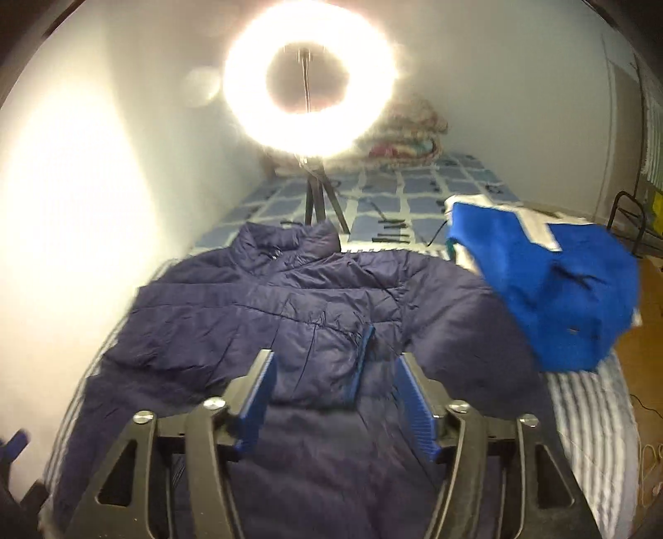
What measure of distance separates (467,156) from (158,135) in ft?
4.639

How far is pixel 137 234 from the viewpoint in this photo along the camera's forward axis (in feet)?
1.610

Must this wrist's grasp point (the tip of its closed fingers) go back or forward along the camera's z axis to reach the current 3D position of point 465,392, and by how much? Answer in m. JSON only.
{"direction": "forward", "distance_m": 0.060}

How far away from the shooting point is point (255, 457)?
20.1 centimetres

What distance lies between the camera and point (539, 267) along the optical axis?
0.229m

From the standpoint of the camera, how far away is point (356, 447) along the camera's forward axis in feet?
0.691

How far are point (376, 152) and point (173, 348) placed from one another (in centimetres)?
96.8

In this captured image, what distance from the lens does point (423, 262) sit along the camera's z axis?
0.342 m

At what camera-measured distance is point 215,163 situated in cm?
75.1

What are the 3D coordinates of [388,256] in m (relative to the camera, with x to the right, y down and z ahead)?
(0.083, -0.036, 0.387)

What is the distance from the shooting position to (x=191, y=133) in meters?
0.613

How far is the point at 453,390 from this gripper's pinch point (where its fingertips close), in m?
0.139

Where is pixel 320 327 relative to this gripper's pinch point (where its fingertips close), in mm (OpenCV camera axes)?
(-19, 24, 188)

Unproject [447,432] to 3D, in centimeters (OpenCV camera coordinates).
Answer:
(3.5, 4.8, 6.4)

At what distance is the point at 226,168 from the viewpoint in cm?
80.9

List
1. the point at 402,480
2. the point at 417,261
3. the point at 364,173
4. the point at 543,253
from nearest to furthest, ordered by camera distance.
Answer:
1. the point at 402,480
2. the point at 543,253
3. the point at 417,261
4. the point at 364,173

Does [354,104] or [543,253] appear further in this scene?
[354,104]

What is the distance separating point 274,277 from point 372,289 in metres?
0.160

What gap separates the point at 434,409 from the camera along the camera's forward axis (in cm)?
7.0

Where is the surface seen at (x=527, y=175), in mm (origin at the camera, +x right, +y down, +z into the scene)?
(1169, -630, 1119)

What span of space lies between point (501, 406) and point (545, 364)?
8.5cm

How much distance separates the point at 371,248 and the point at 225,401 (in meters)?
0.469

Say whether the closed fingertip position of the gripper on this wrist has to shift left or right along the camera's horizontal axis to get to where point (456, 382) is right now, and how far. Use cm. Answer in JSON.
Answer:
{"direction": "right", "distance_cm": 10.9}

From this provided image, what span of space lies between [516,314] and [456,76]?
140.9cm

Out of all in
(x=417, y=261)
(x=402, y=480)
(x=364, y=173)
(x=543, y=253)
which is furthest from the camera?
(x=364, y=173)

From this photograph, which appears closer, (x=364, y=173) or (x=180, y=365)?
(x=180, y=365)

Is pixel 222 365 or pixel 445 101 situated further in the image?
pixel 445 101
